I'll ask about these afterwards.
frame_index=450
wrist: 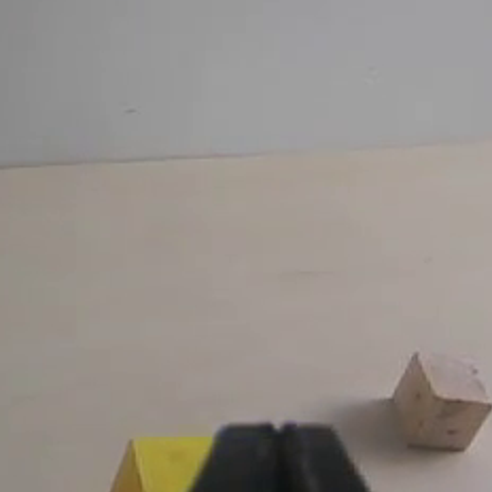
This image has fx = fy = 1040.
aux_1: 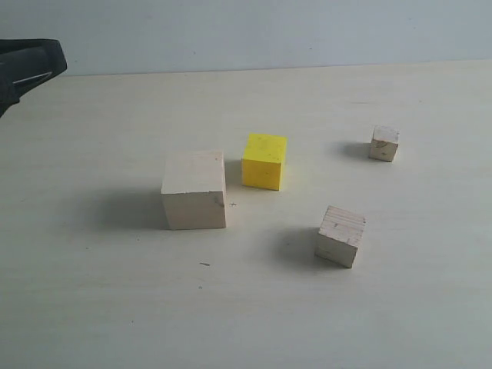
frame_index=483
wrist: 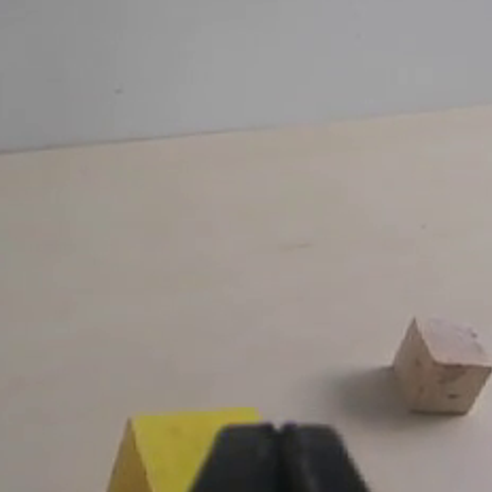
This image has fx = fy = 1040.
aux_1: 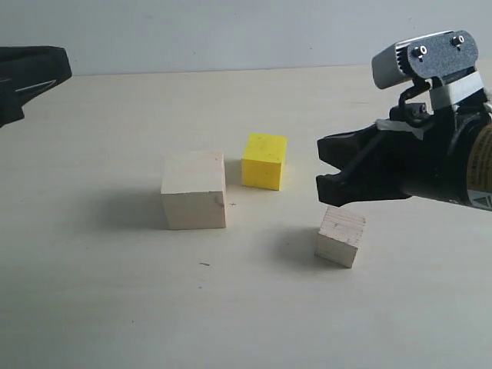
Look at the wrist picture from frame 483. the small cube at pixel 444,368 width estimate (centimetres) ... 5.9
